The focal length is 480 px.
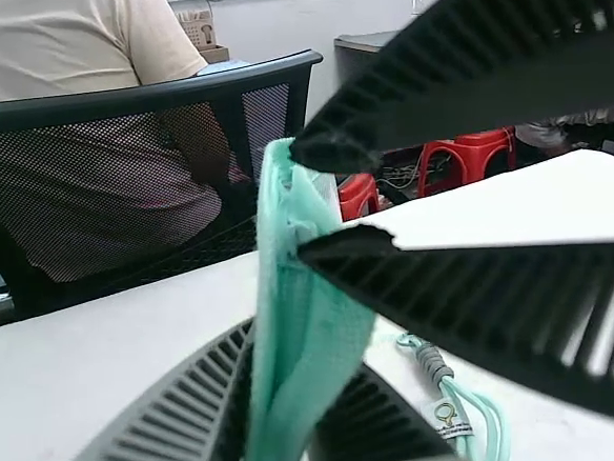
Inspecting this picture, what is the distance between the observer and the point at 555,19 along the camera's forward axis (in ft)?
0.246

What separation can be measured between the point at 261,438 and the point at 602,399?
62 mm

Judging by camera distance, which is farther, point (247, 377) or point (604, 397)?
point (247, 377)

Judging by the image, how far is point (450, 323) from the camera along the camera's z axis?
0.070 meters

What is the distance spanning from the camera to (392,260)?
0.076 metres

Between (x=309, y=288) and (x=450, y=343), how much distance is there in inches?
1.24

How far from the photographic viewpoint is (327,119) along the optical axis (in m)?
0.102

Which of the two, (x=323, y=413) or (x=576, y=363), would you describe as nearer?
(x=576, y=363)

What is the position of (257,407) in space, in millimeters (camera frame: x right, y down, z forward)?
(-10, 35, 95)

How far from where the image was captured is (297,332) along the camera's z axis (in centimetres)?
9.6

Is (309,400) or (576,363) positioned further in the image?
(309,400)

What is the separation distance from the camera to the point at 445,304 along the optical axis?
0.072 m

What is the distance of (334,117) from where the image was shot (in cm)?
10.0

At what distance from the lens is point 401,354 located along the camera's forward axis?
1.011ft

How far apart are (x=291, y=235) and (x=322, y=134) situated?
0.024 m

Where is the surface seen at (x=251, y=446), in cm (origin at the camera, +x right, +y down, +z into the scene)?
(-1.1, 4.3, 9.5)

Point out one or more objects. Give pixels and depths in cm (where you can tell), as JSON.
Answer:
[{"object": "pouch", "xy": [295, 328], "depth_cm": 9.6}, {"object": "black mesh chair", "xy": [170, 118]}]

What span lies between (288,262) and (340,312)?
0.014 m
